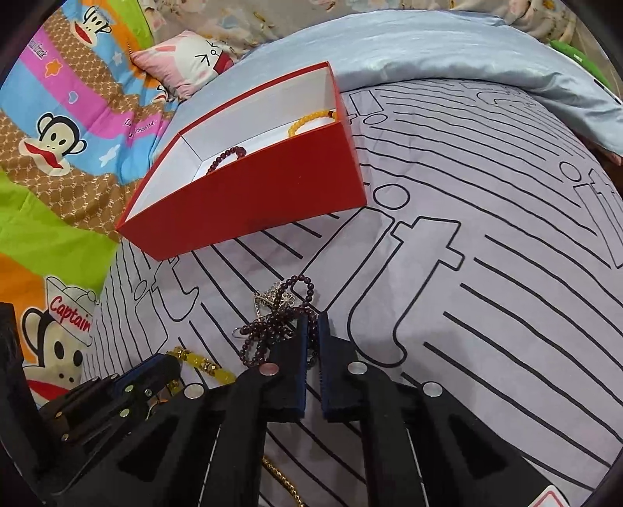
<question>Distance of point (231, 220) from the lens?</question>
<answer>Around 0.174 m</answer>
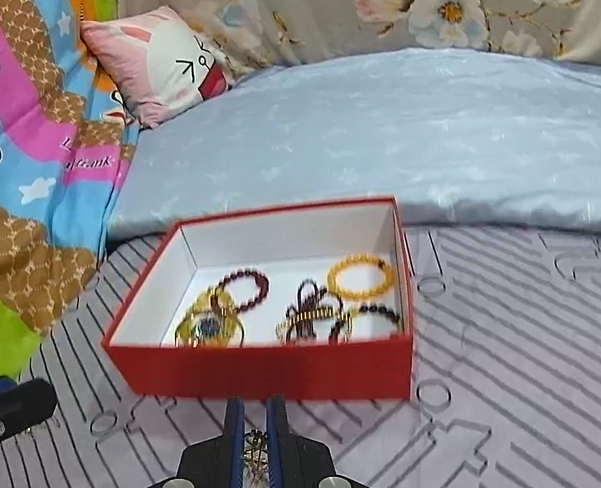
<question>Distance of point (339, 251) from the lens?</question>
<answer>Around 0.419 m</answer>
